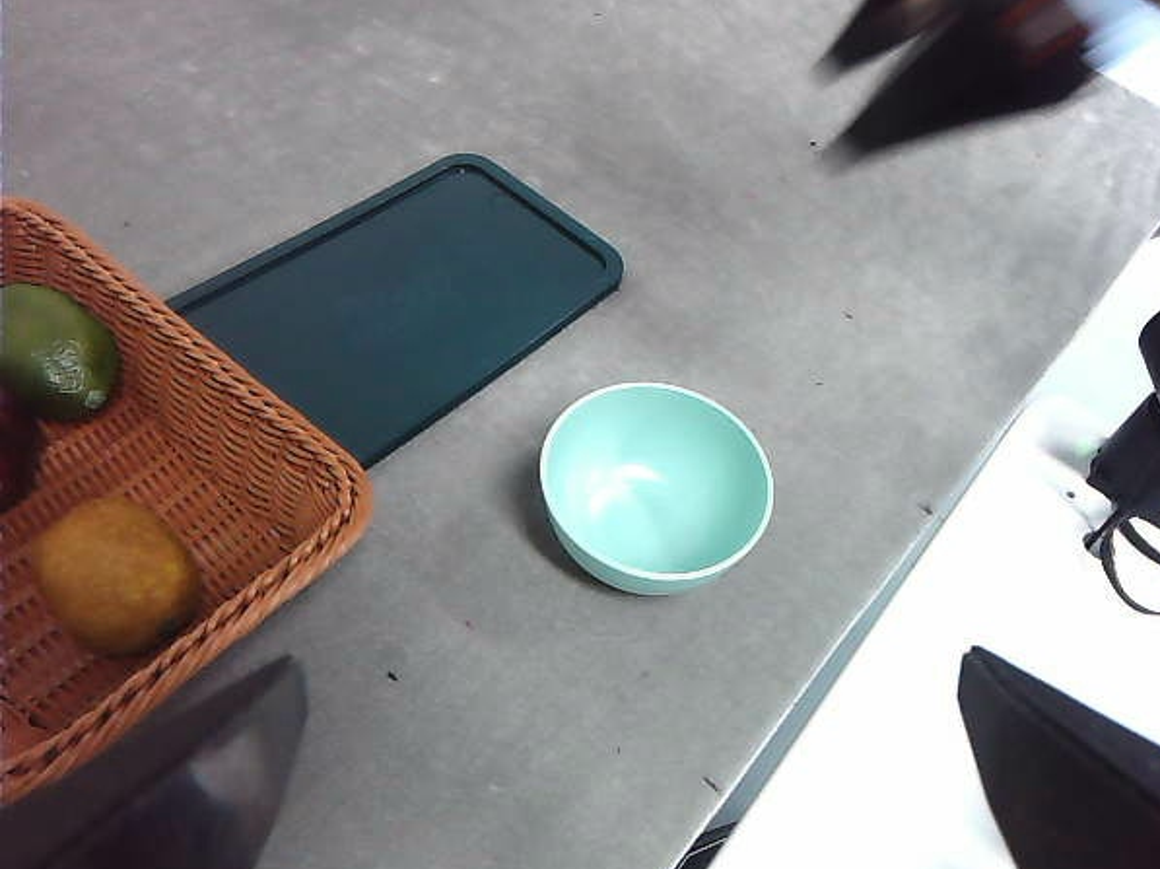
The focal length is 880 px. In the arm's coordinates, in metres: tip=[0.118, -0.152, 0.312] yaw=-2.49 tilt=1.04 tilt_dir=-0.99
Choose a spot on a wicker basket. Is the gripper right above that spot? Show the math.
Wicker basket: pixel (265, 500)
Going straight down, the gripper lands: below the image
Error right in the image ~ -0.154 m
Error up in the image ~ 0.204 m
Image right, in the arm's axes = (cos(yaw), sin(yaw)) = (cos(-2.49), sin(-2.49)) = (-0.795, -0.606)
Image up, in the arm's axes = (-sin(yaw), cos(yaw)) = (0.606, -0.795)
Move = error right * image right + error up * image up = -0.154 * (-0.795, -0.606) + 0.204 * (0.606, -0.795) = (0.246, -0.069) m
New position = tip + move = (0.118, -0.152) + (0.246, -0.069) = (0.364, -0.221) m
Length of the move = sqrt(0.246**2 + (-0.069)**2) = 0.255 m
Lined up (within 0.02 m)? 0.255 >= 0.02, so no
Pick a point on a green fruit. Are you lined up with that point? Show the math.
Green fruit: pixel (59, 354)
Going straight down, the gripper lands: below the image
Error right in the image ~ -0.251 m
Error up in the image ~ 0.249 m
Image right, in the arm's axes = (cos(yaw), sin(yaw)) = (cos(-2.49), sin(-2.49)) = (-0.795, -0.606)
Image up, in the arm's axes = (-sin(yaw), cos(yaw)) = (0.606, -0.795)
Move = error right * image right + error up * image up = -0.251 * (-0.795, -0.606) + 0.249 * (0.606, -0.795) = (0.350, -0.046) m
New position = tip + move = (0.118, -0.152) + (0.350, -0.046) = (0.468, -0.198) m
Length of the move = sqrt(0.350**2 + (-0.046)**2) = 0.353 m
Lined up (within 0.02 m)? 0.353 >= 0.02, so no
